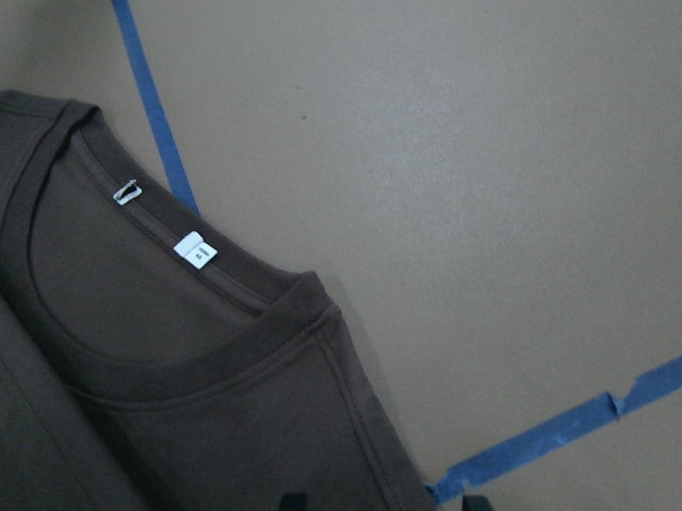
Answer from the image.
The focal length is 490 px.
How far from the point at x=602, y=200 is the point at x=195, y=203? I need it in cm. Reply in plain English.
Taking depth into account, the point at x=195, y=203 and the point at x=602, y=200 are 19.4cm apart.
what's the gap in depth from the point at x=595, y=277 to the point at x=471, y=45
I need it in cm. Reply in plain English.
Depth-wise, the point at x=471, y=45 exceeds the point at x=595, y=277 by 6.0cm.
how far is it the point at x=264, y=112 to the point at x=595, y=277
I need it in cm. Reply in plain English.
The segment joining the point at x=264, y=112 and the point at x=595, y=277 has a length of 18.3cm.
